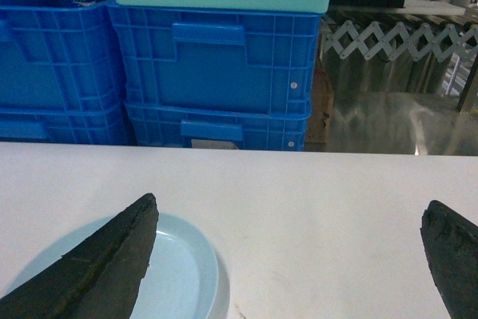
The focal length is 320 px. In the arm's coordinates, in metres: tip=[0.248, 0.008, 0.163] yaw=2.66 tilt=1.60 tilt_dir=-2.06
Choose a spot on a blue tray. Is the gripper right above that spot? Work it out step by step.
Blue tray: at (180, 271)
Where the gripper would land: below the image
Gap right in the image ≈ -0.088 m
Gap up in the image ≈ 0.136 m
Image right, in the arm's axes = (cos(yaw), sin(yaw)) = (cos(2.66), sin(2.66)) = (-0.886, 0.463)
Image up, in the arm's axes = (-sin(yaw), cos(yaw)) = (-0.463, -0.886)
Move = gap right × image right + gap up × image up = -0.088 × (-0.886, 0.463) + 0.136 × (-0.463, -0.886) = (0.015, -0.161) m
Goal = tip + move = (0.248, 0.008) + (0.015, -0.161) = (0.263, -0.153) m
Length of the move = √(0.015² + (-0.161)²) = 0.162 m
Lined up (within 0.02 m)? 0.162 ≥ 0.02, so no
